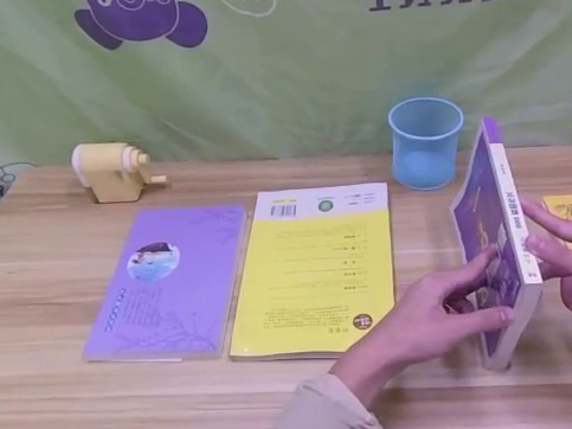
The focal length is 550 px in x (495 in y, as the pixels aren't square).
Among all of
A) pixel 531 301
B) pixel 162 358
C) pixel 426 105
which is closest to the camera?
pixel 531 301

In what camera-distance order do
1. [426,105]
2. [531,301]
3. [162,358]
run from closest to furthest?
1. [531,301]
2. [162,358]
3. [426,105]

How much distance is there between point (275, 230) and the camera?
0.658 meters

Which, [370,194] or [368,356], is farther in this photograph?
[370,194]

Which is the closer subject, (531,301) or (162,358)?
(531,301)

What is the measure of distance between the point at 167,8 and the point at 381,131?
308 millimetres

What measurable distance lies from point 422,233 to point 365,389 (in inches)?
10.31

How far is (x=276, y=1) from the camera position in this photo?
55.0cm

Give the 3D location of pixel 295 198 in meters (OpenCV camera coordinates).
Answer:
(0.013, -0.023, 0.693)

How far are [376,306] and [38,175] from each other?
20.28 inches

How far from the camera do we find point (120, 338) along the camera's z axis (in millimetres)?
586

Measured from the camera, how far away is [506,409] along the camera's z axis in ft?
1.612

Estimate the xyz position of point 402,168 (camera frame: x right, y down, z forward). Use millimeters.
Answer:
(151, -66, 703)

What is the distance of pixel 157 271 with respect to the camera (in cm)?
64.2

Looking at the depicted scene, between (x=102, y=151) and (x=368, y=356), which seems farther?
(x=102, y=151)

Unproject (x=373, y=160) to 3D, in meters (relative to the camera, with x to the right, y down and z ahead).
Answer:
(0.119, -0.080, 0.736)

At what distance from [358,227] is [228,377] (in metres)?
0.221

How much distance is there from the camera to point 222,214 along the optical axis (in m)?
0.691

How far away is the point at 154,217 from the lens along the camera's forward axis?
0.702 m

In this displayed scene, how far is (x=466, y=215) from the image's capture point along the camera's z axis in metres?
0.611

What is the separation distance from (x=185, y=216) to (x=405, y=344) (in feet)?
1.182

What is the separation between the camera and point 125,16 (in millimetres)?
588

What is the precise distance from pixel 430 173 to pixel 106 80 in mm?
421
